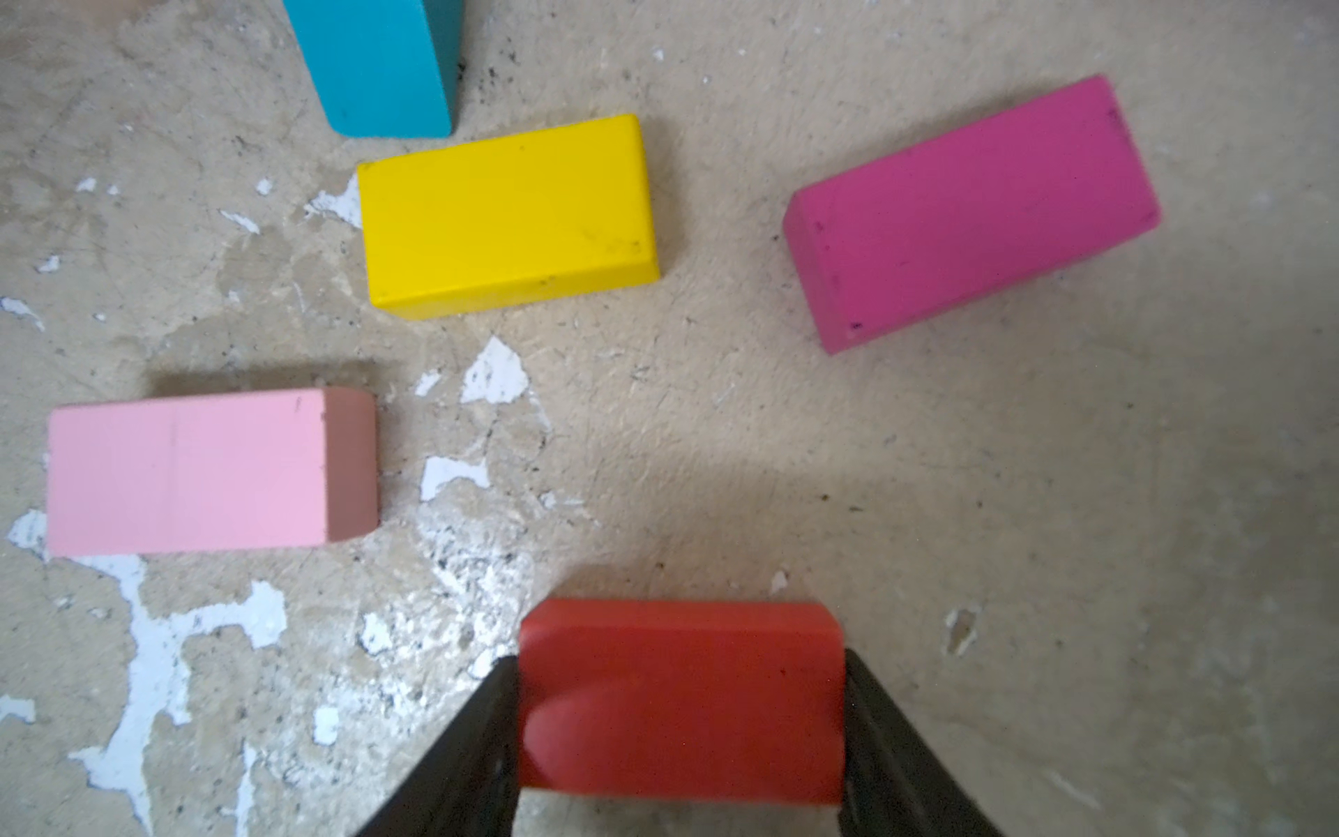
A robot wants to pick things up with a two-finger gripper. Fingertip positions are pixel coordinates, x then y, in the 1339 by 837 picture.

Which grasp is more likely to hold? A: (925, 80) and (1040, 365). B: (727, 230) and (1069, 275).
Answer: A

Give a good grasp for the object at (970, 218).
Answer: [[900, 112], [990, 361]]

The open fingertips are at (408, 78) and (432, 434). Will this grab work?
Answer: No

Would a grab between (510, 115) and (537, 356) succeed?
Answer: Yes

